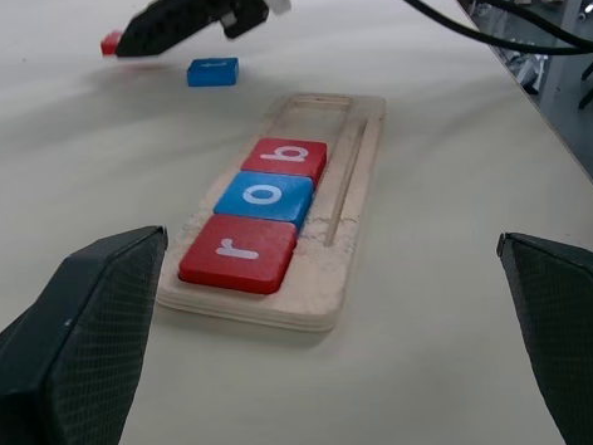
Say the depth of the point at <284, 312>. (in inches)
That's 5.1 inches.

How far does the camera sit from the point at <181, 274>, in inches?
The depth is 5.4 inches.

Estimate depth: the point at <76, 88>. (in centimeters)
Somewhere near 28.2 centimeters.

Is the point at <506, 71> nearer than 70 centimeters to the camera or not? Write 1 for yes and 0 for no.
1

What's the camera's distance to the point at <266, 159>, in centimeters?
It's about 18.7 centimeters away.

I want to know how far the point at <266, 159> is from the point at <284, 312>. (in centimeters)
Looks like 7.6 centimeters.

